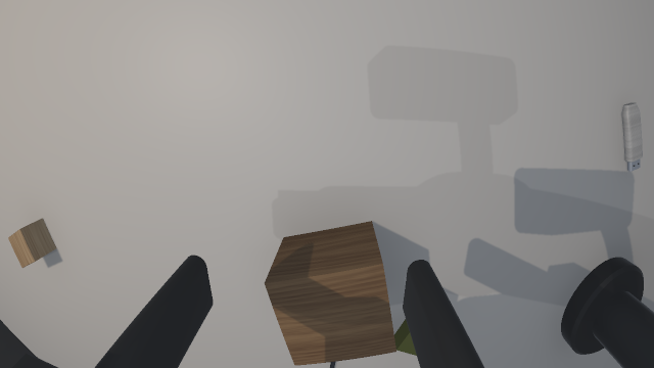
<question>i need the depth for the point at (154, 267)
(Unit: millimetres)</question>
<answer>200 millimetres</answer>
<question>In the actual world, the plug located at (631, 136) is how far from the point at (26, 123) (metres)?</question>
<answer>0.465 metres</answer>
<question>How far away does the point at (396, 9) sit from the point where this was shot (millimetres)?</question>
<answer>156 millimetres</answer>
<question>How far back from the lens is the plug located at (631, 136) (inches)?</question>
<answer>6.1 inches</answer>
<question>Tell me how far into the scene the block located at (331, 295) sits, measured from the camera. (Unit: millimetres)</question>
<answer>138 millimetres</answer>
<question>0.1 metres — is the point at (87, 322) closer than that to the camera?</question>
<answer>No</answer>
